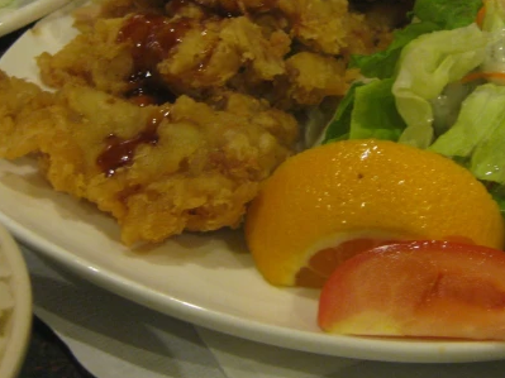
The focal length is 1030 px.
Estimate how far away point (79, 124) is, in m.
0.283
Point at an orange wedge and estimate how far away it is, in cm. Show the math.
Location: (363, 207)
Edge pixels: (244, 225), (485, 190)
Apparent size = √((485 − 244)² + (225 − 190)²) = 244 px
True size ≈ 6.3 cm
Depth = focal length × true size / apparent size = 1030 × 6.3 / 244 = 26.6 cm
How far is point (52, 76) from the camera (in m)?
0.314
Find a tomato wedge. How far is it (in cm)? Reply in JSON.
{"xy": [455, 296], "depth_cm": 24.9}
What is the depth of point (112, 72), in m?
0.304
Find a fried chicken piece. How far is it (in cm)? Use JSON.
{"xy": [127, 146], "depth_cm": 27.9}
